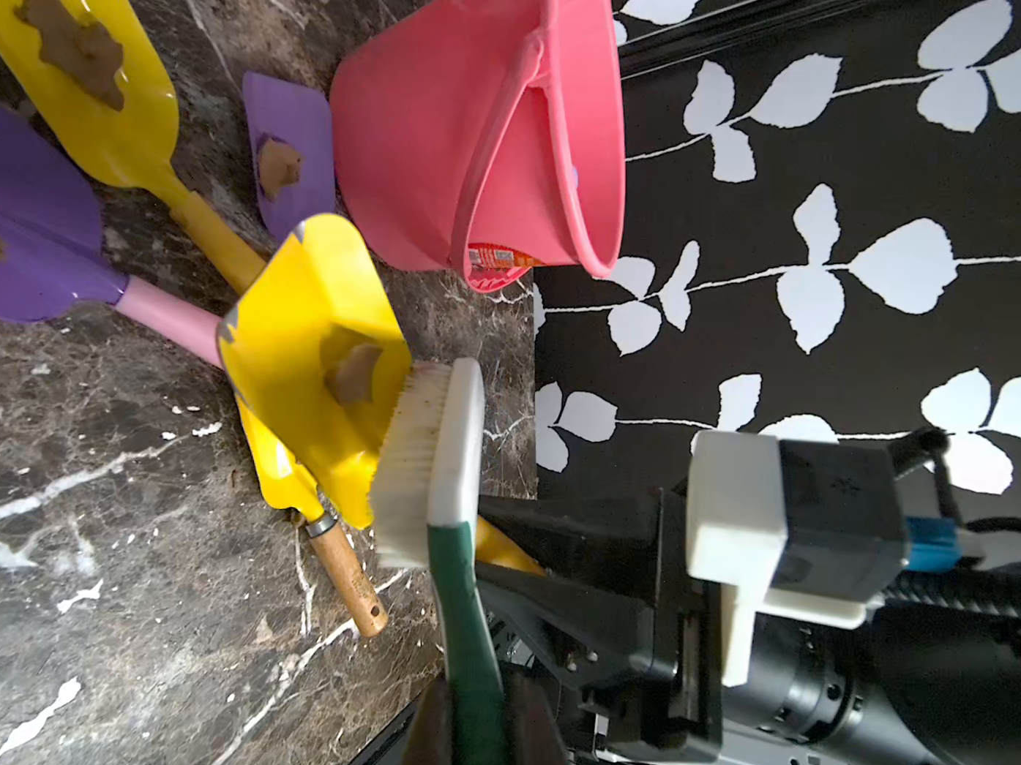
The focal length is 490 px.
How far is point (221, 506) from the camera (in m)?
0.281
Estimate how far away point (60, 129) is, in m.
0.203
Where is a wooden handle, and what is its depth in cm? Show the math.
Position in the image: (333, 550)
Opposite edges: (324, 532), (379, 632)
Apparent size = sqrt((379 - 324)^2 + (632 - 532)^2) = 114 px
True size: about 7.7 cm
Distance from the camera = focal length * true size / apparent size = 490 * 7.7 / 114 = 33.1 cm
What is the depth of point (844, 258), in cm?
64.4
